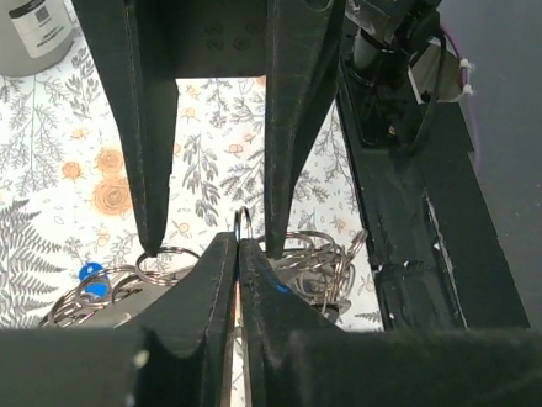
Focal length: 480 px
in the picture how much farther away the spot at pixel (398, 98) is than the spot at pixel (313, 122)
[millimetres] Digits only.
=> 348
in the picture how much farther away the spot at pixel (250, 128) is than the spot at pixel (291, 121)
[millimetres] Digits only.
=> 369
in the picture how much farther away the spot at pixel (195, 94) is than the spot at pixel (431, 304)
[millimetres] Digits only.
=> 90
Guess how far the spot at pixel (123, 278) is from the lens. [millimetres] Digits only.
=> 430
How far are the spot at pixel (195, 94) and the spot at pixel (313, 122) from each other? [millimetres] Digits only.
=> 377
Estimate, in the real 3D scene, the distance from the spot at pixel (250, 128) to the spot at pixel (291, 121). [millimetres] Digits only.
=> 374
